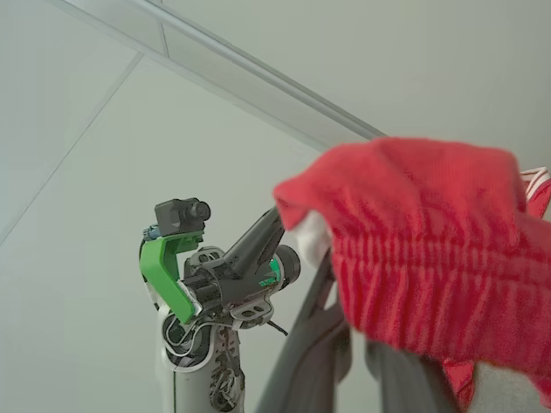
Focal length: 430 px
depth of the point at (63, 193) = 102 cm
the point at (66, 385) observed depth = 95 cm
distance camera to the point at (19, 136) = 102 cm
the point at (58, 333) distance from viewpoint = 97 cm
